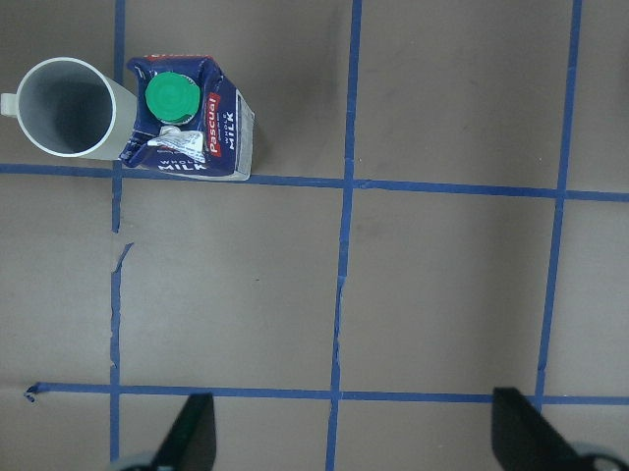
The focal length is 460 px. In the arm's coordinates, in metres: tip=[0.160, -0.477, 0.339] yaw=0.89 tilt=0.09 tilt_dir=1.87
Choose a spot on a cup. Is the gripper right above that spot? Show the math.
Cup: pixel (66, 105)
Going straight down, the gripper lands at: (313, 275)
Gap right in the picture ≈ -0.243 m
Gap up in the picture ≈ 0.179 m
Picture right, in the arm's axes = (cos(yaw), sin(yaw)) = (cos(0.89), sin(0.89)) = (0.629, 0.777)
Picture up, in the arm's axes = (-sin(yaw), cos(yaw)) = (-0.777, 0.629)
Move = gap right · picture right + gap up · picture up = -0.243 · (0.629, 0.777) + 0.179 · (-0.777, 0.629) = (-0.292, -0.076) m
New position = tip + move = (0.160, -0.477) + (-0.292, -0.076) = (-0.132, -0.553) m
Distance to move = √((-0.292)² + (-0.076)²) = 0.302 m
Lined up (within 0.02 m)? 0.302 ≥ 0.02, so no
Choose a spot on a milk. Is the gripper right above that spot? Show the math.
Milk: pixel (191, 133)
Going straight down, the gripper lands at: (313, 275)
Gap right in the picture ≈ -0.084 m
Gap up in the picture ≈ 0.120 m
Picture right, in the arm's axes = (cos(yaw), sin(yaw)) = (cos(0.89), sin(0.89)) = (0.629, 0.777)
Picture up, in the arm's axes = (-sin(yaw), cos(yaw)) = (-0.777, 0.629)
Move = gap right · picture right + gap up · picture up = -0.084 · (0.629, 0.777) + 0.120 · (-0.777, 0.629) = (-0.146, 0.010) m
New position = tip + move = (0.160, -0.477) + (-0.146, 0.010) = (0.014, -0.467) m
Distance to move = √((-0.146)² + 0.010²) = 0.146 m
Lined up (within 0.02 m)? 0.146 ≥ 0.02, so no
